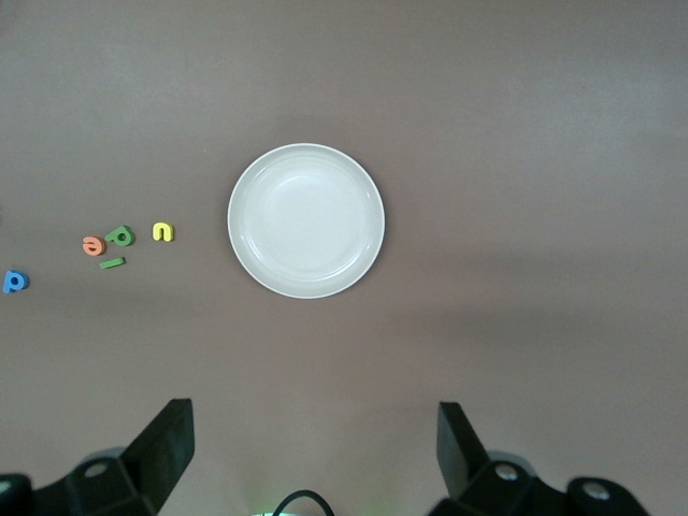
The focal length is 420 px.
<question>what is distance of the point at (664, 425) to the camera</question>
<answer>approx. 611 millimeters</answer>
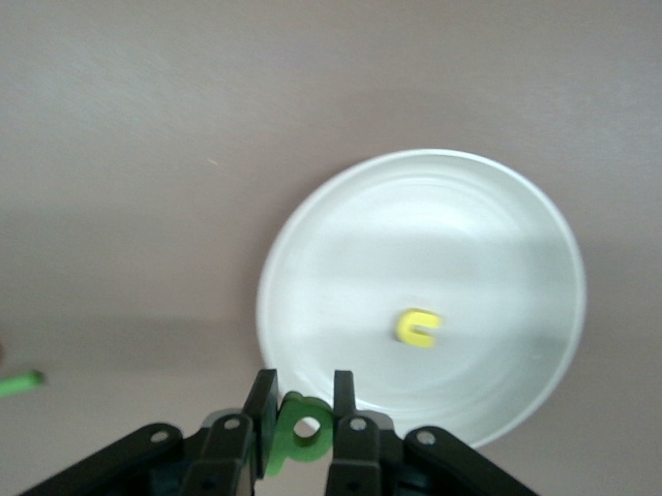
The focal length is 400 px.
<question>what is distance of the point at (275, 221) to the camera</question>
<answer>approx. 252 millimeters</answer>
